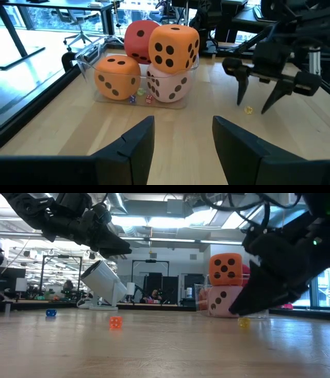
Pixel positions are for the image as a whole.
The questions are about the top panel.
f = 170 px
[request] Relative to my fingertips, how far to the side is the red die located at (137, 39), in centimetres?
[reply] left: 7.6
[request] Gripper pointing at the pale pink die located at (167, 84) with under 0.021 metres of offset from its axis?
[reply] no
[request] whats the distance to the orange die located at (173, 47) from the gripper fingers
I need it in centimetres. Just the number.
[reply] 22.2
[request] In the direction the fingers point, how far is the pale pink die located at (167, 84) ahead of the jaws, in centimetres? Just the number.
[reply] 24.3
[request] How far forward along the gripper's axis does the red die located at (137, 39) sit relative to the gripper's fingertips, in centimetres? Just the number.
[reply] 30.0
